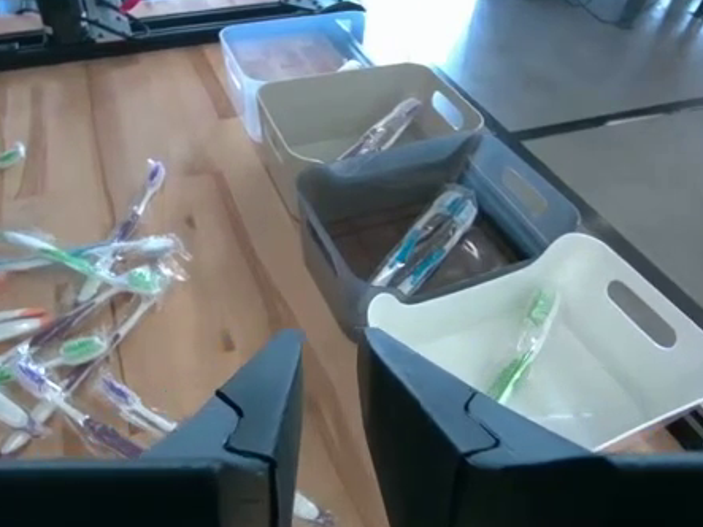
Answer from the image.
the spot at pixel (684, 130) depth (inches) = 88.9
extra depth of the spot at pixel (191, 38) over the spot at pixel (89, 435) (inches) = 15.5
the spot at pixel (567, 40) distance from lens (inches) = 109.7
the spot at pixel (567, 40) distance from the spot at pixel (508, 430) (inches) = 123.9
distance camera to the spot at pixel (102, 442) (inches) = 12.9
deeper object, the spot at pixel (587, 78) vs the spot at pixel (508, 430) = spot at pixel (587, 78)
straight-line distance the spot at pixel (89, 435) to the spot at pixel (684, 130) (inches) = 100.1
